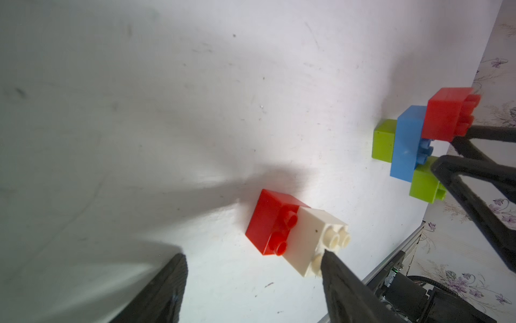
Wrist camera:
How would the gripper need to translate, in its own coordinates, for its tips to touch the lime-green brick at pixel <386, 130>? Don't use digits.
right: thirteen centimetres, up: three centimetres and forward: eleven centimetres
